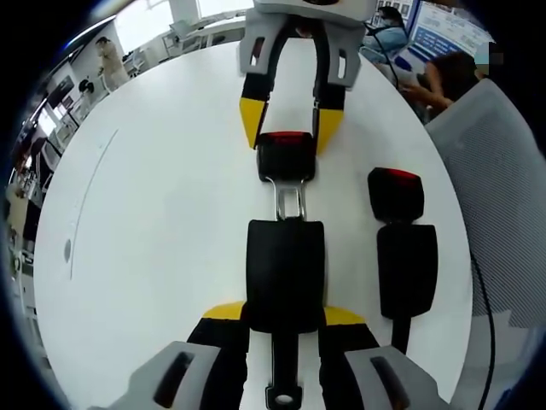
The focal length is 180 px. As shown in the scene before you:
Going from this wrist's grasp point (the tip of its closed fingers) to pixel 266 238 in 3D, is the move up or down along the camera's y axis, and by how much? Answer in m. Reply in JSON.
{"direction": "up", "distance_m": 0.046}

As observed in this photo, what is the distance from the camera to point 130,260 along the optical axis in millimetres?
137

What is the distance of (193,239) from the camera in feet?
0.476

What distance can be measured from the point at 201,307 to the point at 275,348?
69mm

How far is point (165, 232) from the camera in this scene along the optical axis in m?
0.147

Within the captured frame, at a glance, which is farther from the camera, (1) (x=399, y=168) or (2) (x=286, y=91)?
(2) (x=286, y=91)

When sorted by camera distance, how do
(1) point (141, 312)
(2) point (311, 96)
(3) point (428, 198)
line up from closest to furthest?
(1) point (141, 312) → (3) point (428, 198) → (2) point (311, 96)

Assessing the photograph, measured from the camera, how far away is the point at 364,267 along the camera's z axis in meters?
0.135

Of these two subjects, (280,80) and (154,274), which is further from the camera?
(280,80)

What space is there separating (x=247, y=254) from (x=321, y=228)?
0.163ft

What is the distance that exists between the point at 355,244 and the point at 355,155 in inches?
3.76

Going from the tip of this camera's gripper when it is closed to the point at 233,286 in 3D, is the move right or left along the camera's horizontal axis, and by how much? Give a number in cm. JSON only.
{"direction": "left", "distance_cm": 4.1}

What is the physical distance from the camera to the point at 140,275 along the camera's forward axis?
0.435 feet

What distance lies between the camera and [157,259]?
5.45 inches

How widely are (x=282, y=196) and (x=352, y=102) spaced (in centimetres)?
19.0

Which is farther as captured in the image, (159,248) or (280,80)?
(280,80)

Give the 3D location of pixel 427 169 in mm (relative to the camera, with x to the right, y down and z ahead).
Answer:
(191, -63, 170)

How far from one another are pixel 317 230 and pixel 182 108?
0.886 ft

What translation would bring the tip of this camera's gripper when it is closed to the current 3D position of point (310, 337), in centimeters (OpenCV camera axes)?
(2.0, 3.5, 0.2)

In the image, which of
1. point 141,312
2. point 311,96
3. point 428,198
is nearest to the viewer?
point 141,312

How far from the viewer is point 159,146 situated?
18.6 cm

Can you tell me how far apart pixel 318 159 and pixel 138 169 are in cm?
22.4

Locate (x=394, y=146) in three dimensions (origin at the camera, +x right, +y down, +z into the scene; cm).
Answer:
(14.2, -8.9, 18.0)

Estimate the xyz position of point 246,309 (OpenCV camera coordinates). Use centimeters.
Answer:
(-2.1, 5.4, 9.5)

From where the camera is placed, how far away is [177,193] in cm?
16.1

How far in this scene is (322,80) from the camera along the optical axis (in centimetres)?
11.7

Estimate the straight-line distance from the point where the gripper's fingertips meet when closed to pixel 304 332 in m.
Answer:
0.025
